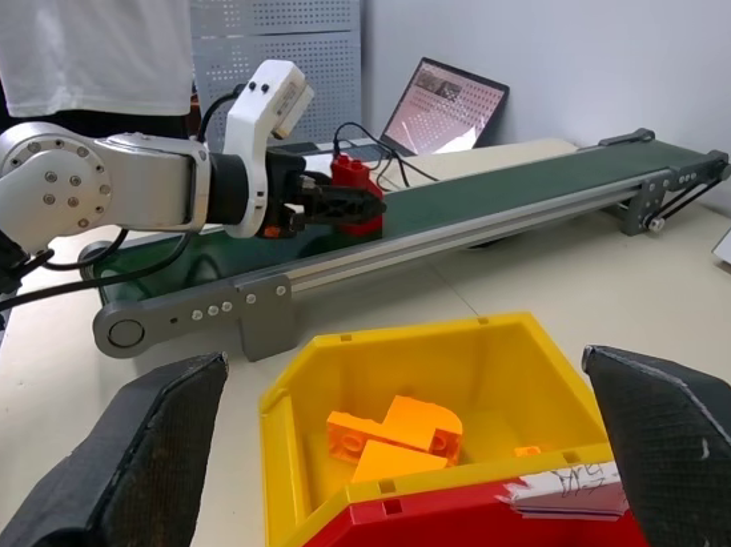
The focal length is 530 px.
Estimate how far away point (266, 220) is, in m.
0.376
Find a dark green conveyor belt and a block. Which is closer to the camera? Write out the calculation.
Dark green conveyor belt: at (215, 256), depth ~ 40.6 cm
Block: at (409, 413), depth ~ 31.7 cm
Compare the depths: 31.7 < 40.6
Closer: block
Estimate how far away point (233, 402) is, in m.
0.381
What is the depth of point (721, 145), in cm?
66.5
